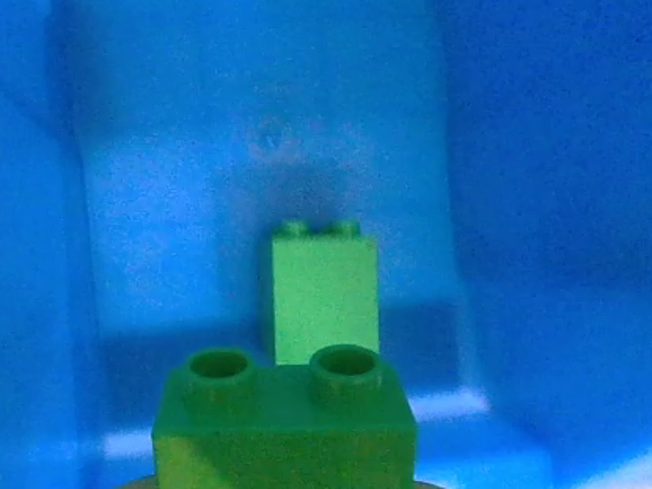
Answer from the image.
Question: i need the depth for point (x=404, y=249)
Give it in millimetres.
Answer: Around 220 mm.

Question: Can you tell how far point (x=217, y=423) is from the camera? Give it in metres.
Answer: Around 0.071 m.

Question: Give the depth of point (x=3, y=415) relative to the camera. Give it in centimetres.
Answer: Around 10.1 cm.

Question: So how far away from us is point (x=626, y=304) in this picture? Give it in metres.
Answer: Around 0.144 m.

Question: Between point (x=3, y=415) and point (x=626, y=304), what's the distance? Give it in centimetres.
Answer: Around 13.3 cm.

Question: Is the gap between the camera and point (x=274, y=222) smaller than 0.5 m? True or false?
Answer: True.

